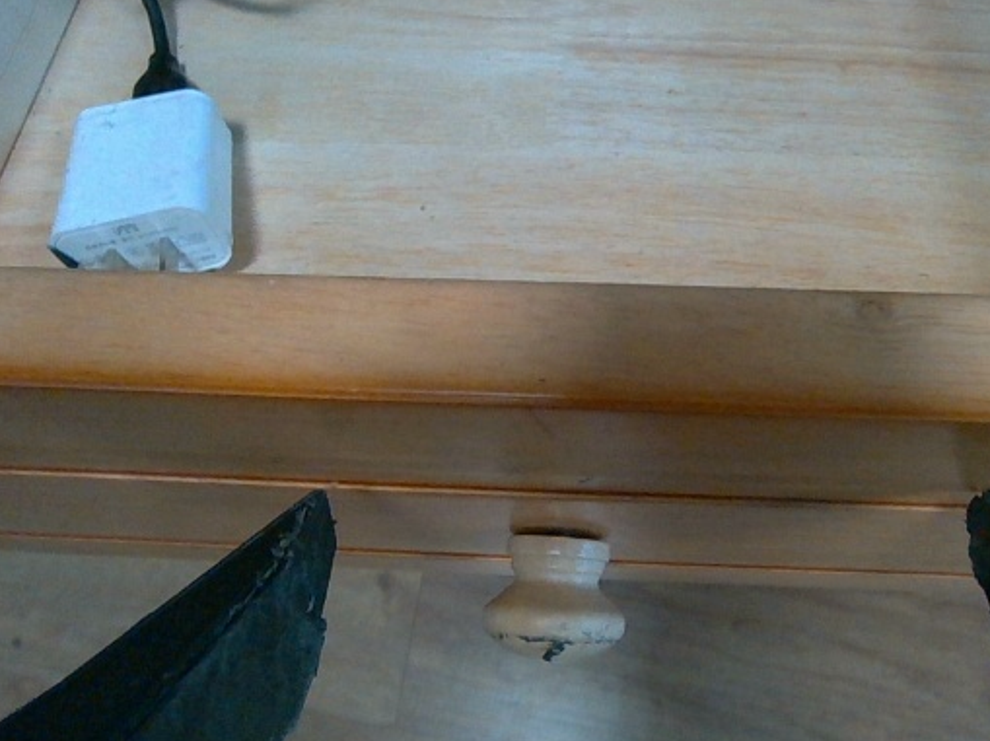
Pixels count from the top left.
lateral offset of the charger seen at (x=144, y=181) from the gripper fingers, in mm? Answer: left by 111
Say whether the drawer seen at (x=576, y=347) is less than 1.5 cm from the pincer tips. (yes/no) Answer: No.
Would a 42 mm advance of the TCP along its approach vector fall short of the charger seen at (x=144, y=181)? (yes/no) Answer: Yes.
